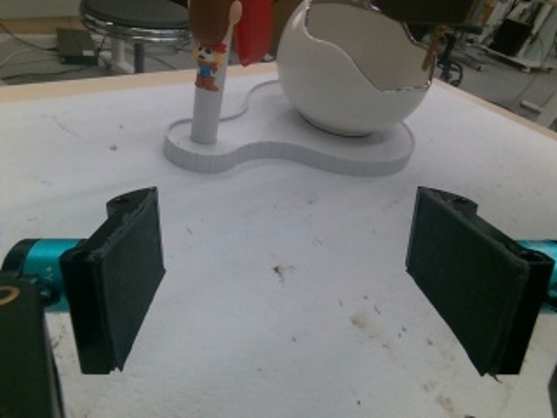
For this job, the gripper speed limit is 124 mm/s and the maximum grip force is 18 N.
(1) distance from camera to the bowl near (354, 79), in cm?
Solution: Approx. 28.7 cm.
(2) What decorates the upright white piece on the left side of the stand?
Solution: A colorful cartoon character
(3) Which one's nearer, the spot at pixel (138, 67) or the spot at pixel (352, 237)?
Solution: The spot at pixel (352, 237).
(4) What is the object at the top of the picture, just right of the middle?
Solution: It is a shiny white rounded bowl with a wavy, cut-away rim.
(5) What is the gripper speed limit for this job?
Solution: The gripper speed limit is 124 mm/s.
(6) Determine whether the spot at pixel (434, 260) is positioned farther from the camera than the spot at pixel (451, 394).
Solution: No.
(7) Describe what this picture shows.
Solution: Two dark gripper pads reach over a smudged white tabletop toward a white stand holding a rounded white bowl and an upright piece with a cartoon figure on it.
